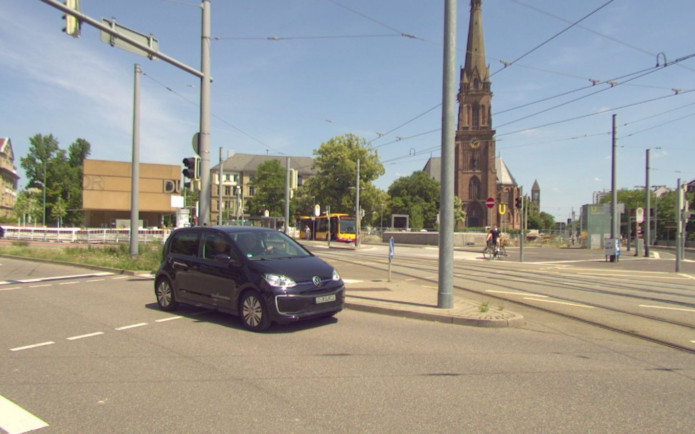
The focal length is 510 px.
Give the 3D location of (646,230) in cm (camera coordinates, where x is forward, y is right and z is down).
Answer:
(3563, 2058, 91)

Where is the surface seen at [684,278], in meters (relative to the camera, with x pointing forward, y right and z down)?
(16.73, 10.90, 1.94)

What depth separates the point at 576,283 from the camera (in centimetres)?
1435

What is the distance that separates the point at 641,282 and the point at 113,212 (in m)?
50.4

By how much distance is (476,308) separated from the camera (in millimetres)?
8371

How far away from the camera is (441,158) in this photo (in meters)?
8.47

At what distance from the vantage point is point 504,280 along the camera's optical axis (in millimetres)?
15149

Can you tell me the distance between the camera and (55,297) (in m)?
10.1

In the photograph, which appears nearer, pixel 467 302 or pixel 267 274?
pixel 267 274

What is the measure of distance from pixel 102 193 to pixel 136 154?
34.8m

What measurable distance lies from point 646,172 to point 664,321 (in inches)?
1263

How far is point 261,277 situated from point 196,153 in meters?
7.11

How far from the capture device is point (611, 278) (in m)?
16.5

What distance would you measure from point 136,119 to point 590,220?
43519 mm

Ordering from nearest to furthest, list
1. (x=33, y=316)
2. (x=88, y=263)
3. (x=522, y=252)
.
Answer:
(x=33, y=316) → (x=88, y=263) → (x=522, y=252)

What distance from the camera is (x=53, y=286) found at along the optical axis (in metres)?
11.9

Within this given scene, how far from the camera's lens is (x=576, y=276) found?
1708cm

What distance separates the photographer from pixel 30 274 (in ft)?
48.1

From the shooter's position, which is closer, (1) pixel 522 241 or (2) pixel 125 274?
(2) pixel 125 274

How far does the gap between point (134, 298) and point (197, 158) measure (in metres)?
4.57

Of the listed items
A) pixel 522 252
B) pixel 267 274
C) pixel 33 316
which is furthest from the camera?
pixel 522 252

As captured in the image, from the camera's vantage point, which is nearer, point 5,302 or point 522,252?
point 5,302

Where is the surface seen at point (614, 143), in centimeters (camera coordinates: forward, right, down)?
(2774, 1429, -381)
